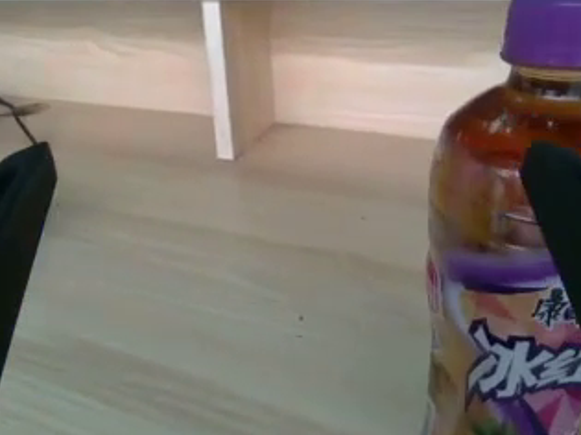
Find how much deeper the spot at pixel (x=476, y=310) is than the spot at pixel (x=578, y=203) in this image.
Answer: Estimated 3 inches.
What distance is the purple cap at (x=570, y=28) from the camera at?
Answer: That's 6 inches.
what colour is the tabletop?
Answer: the tabletop is a pale, light wood colour.
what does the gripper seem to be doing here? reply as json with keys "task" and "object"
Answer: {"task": "seems to be reaching toward or lining up with a drink", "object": "bottle"}
Could you work out the distance between the purple cap at (x=570, y=28) and the spot at pixel (x=497, y=354)?
Answer: approx 4 inches
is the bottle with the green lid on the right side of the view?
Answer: it's on the right, but the lid is purple
Is the spot at pixel (x=192, y=155) more in the foreground than the spot at pixel (x=332, y=284)? (Y/N)
Answer: N.
